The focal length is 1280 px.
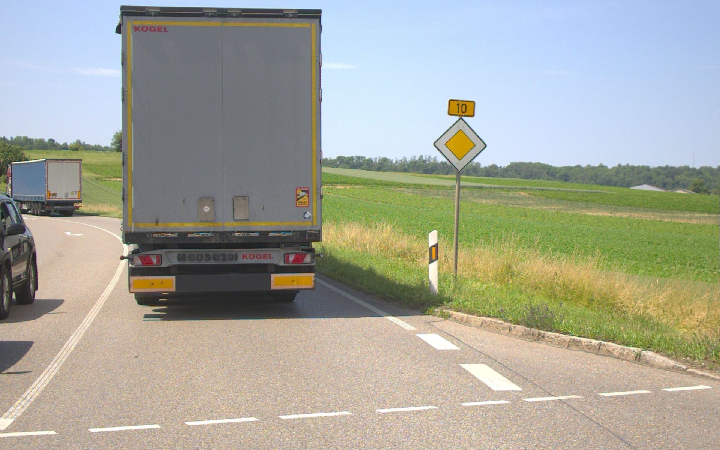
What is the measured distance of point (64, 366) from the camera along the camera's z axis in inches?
472

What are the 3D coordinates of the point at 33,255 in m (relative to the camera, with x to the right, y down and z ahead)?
(-4.62, 0.49, 18.32)

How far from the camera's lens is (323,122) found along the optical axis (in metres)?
15.7

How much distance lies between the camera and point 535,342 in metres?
14.1

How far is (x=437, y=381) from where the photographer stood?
36.6 ft

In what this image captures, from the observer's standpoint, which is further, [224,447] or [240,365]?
[240,365]

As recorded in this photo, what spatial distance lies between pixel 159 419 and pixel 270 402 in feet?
3.63

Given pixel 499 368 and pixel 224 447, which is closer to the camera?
pixel 224 447

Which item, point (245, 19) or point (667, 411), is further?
point (245, 19)

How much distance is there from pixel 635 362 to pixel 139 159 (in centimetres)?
668

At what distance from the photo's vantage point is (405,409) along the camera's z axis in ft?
32.2

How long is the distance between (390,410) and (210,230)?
6.69 metres

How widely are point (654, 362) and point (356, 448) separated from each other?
4.69m

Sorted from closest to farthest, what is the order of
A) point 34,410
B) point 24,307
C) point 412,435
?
point 412,435, point 34,410, point 24,307

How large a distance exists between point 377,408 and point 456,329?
5.93 metres

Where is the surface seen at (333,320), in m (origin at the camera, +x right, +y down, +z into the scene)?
(-0.31, 1.28, 16.47)

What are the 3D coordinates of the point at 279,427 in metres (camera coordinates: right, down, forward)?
(-0.55, 1.44, 8.97)

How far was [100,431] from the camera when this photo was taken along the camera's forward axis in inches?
345

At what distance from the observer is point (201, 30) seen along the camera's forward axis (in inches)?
621

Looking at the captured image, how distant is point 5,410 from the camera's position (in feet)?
31.0

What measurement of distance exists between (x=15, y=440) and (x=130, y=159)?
7.62 metres

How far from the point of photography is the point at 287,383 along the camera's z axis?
36.2 feet

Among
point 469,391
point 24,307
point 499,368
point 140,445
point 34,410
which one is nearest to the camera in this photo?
point 140,445
